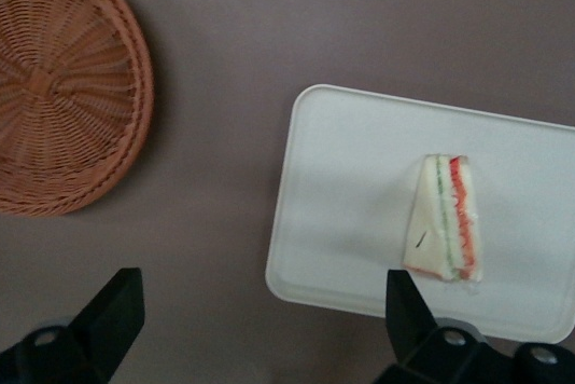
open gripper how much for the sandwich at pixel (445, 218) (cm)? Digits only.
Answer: 7.6
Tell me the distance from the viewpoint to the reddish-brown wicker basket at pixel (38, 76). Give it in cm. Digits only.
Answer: 48.2
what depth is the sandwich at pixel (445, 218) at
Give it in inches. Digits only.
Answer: 17.4
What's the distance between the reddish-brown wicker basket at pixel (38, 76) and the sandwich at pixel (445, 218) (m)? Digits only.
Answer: 0.486
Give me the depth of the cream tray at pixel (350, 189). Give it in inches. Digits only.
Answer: 19.7
